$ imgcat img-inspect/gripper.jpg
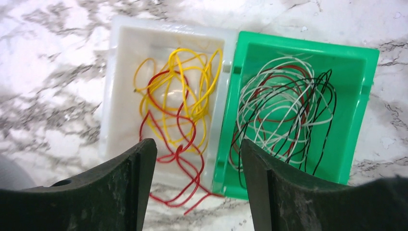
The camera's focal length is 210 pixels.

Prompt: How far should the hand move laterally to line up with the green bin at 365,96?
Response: 14.2 centimetres right

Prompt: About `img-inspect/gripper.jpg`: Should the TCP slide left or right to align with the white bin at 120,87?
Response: Left

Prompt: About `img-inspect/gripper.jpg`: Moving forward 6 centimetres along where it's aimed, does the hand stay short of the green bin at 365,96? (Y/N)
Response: N

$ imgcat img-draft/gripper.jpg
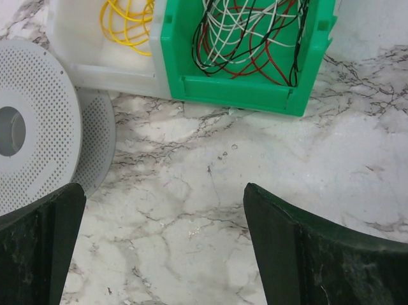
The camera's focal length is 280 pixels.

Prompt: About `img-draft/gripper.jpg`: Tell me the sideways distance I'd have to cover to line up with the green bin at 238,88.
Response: 6.1 centimetres right

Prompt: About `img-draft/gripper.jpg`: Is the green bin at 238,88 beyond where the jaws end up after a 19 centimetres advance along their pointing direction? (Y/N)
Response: N

